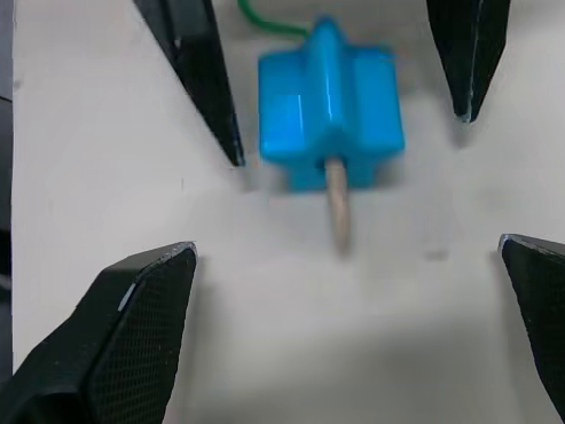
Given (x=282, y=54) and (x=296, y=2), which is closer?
(x=282, y=54)

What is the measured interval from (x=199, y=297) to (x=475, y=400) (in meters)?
0.066

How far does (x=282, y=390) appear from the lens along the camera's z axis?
97 millimetres

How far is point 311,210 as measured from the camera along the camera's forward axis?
4.55 inches

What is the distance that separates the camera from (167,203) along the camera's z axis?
0.392ft

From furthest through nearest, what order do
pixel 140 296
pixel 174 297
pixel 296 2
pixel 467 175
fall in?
pixel 296 2
pixel 467 175
pixel 174 297
pixel 140 296

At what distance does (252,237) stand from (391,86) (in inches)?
1.93

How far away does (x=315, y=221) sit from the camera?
114 millimetres

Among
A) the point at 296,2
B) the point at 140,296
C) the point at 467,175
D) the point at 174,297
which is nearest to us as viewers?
the point at 140,296

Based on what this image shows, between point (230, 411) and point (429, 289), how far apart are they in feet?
0.174

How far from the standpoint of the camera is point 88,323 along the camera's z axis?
65 millimetres

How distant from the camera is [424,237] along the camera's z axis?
0.110 metres

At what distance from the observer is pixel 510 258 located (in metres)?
0.098

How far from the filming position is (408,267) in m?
0.107

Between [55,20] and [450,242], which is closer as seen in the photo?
[450,242]

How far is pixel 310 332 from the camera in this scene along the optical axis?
0.336ft

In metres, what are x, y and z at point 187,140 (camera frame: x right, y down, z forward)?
(-0.026, -0.020, 0.127)

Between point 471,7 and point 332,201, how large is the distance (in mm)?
53

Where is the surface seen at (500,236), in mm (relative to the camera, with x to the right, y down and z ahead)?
(54, 6, 108)

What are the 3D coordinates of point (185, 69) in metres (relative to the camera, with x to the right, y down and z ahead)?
(-0.020, -0.030, 0.095)

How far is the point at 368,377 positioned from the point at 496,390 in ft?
0.092

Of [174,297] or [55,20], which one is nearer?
[174,297]
